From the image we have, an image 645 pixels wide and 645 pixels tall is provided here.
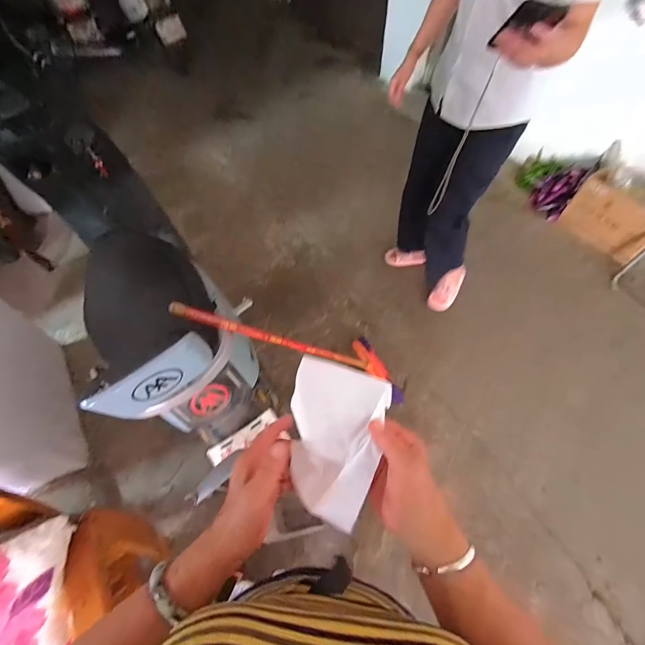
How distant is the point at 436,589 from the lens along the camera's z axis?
31.9 centimetres

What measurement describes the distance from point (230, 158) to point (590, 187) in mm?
2126

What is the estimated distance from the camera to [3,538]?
2.177 ft

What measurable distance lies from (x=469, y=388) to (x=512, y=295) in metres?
0.831

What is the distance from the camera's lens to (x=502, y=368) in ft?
4.930

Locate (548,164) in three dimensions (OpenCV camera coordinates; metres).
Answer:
(1.346, -0.942, 2.012)

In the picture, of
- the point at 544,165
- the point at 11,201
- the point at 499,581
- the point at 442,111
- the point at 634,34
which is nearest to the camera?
the point at 442,111

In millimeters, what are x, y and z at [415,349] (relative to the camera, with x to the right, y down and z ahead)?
(433, 127, 1569)

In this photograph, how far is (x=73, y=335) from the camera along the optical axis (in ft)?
5.587

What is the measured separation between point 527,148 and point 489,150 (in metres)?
1.361

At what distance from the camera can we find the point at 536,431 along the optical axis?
128.6cm

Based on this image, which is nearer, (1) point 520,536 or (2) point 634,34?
(1) point 520,536

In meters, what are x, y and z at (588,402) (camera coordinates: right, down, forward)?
(1.264, 0.381, 1.604)

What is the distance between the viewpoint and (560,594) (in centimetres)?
108.5

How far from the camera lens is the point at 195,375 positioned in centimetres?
63.9

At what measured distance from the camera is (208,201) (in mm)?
2100

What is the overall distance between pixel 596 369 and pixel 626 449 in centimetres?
37.9

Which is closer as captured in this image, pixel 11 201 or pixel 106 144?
pixel 106 144

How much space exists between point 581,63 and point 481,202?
786 mm

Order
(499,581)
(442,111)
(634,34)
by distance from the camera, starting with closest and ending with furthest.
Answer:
(442,111), (499,581), (634,34)

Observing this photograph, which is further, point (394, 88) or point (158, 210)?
point (158, 210)

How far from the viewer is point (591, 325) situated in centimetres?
168.5

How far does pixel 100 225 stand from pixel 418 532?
167.1 cm
